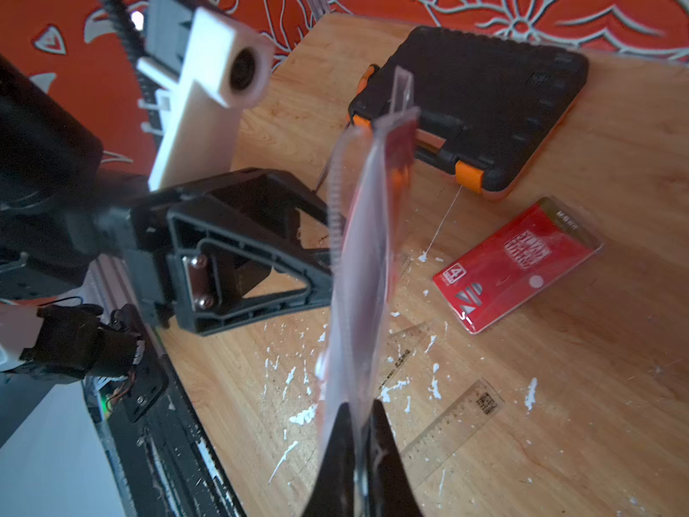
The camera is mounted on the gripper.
- depth at point column 494, row 437: 27.1 cm
- point column 246, row 468 distance from point column 494, row 437: 28.5 cm
- distance between point column 561, row 257 and point column 253, row 414: 40.6 cm
- point column 499, row 435 distance to camera: 27.0 cm
- further back: point column 561, row 257 or point column 246, row 468: point column 246, row 468
- point column 386, row 403 camera range: 32.3 cm
- point column 253, row 414 distance to camera: 38.3 cm
